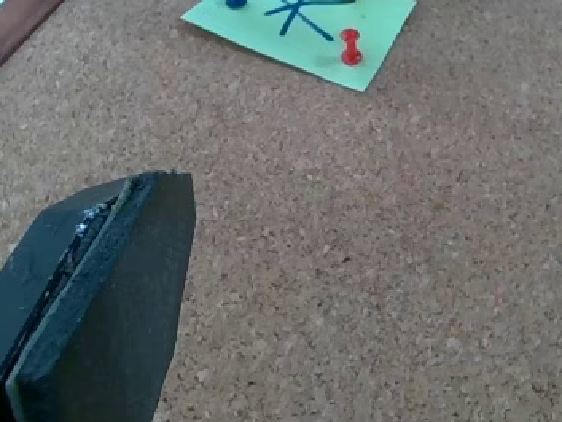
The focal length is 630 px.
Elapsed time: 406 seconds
Q: is the spot at pixel (545, 67) closer than 10 cm to the camera
Return a boolean.
A: false
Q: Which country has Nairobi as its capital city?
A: Kenya
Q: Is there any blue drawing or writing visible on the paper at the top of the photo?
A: Yes, there are dark blue marks on the paper.
Q: how much further is the spot at pixel (40, 54) than the spot at pixel (553, 199) from the cam
(Unit: cm) Leave out the unit.
A: 3.3
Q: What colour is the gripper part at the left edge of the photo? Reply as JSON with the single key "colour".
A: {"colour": "black"}
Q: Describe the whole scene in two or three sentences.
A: A speckled brown cork surface fills most of the view. At the top, a light green piece of paper with dark blue marks has a red pushpin in it, and a dark gripper part reaches in from the lower left.
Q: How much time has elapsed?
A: The elapsed time is 406 seconds.
Q: The green note at (300, 16) is less than 50 cm from camera, true? Return a boolean.
A: true
